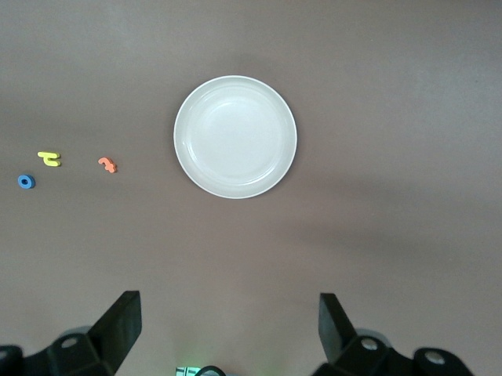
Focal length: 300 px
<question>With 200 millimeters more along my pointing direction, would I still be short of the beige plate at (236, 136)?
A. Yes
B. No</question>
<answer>A</answer>
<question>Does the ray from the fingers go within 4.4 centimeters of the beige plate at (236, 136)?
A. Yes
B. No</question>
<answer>B</answer>
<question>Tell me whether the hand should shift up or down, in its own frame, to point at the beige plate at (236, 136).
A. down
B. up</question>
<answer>B</answer>
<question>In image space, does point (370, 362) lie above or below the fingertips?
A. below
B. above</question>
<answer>A</answer>
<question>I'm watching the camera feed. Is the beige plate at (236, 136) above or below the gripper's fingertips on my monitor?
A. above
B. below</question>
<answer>A</answer>
